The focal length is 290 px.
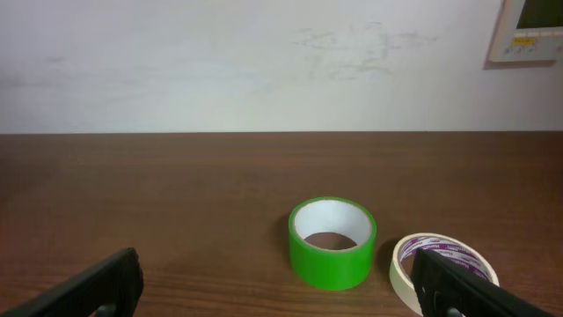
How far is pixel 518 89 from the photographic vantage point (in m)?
0.550

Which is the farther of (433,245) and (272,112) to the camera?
(272,112)

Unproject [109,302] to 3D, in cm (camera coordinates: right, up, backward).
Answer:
(-4.7, -4.0, -7.9)

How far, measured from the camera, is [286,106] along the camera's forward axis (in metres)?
0.609

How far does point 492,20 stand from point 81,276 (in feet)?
2.167

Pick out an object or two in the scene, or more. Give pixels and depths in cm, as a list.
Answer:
- green tape roll [332,242]: 34.0 cm
- white tape roll [400,269]: 27.1 cm

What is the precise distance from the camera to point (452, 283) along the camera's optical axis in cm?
7.4

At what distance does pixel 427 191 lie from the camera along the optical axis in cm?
42.1

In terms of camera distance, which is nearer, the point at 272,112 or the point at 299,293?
the point at 299,293

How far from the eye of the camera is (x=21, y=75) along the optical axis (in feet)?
2.046

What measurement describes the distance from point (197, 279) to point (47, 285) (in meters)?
0.162

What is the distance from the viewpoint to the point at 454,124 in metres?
0.597

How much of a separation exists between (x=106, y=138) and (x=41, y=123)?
0.179 m

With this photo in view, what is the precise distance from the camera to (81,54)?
59.0 cm

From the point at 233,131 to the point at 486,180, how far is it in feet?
1.585

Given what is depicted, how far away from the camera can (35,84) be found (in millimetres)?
631

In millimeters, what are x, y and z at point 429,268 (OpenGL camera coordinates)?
(45, -33, -85)

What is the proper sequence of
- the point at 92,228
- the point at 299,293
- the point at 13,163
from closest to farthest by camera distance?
the point at 299,293 → the point at 92,228 → the point at 13,163
